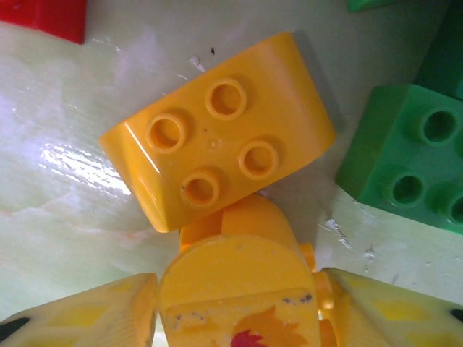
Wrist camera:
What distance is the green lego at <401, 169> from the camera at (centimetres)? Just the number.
7

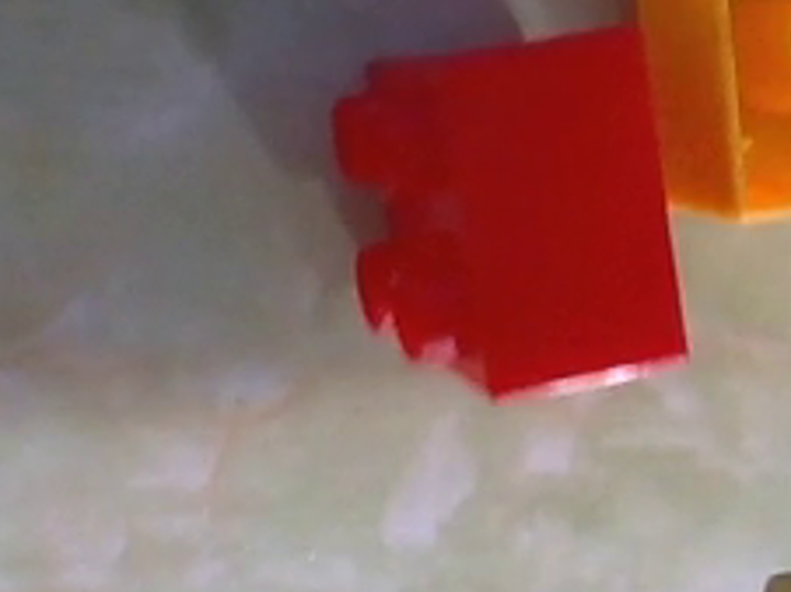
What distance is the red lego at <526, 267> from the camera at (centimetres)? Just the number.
12

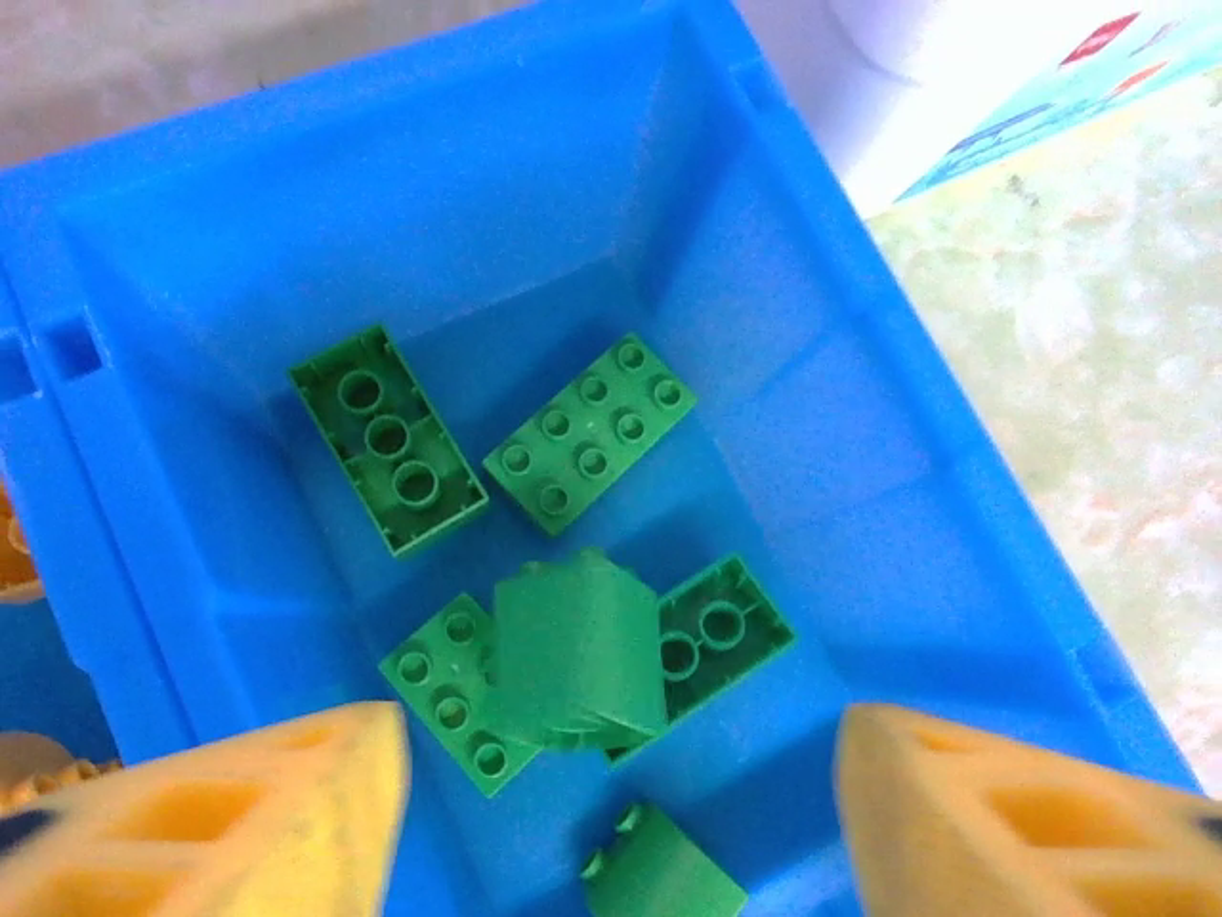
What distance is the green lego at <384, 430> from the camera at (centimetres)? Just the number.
22

